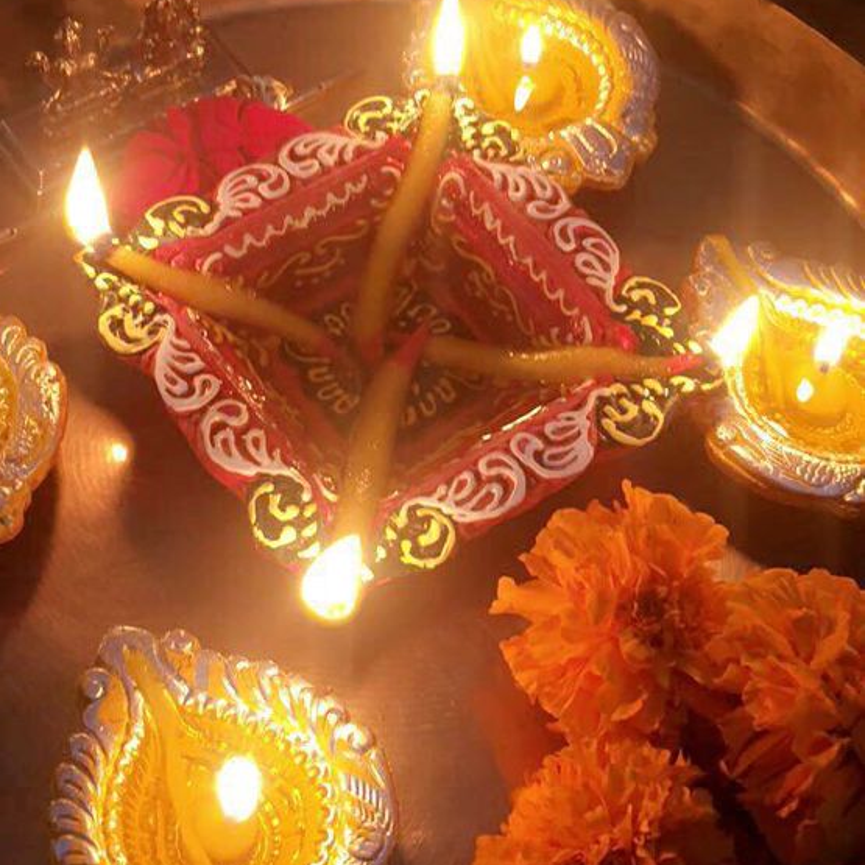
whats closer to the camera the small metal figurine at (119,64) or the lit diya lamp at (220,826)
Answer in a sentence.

Measured from the camera, the closer of the small metal figurine at (119,64) and the lit diya lamp at (220,826) is the lit diya lamp.

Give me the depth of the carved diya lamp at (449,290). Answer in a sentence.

The depth of the carved diya lamp at (449,290) is 47.0 cm.

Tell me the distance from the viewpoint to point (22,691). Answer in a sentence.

From the lens, point (22,691) is about 42.9 cm away.

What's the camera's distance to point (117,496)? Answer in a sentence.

The image puts point (117,496) at a depth of 44.9 cm.

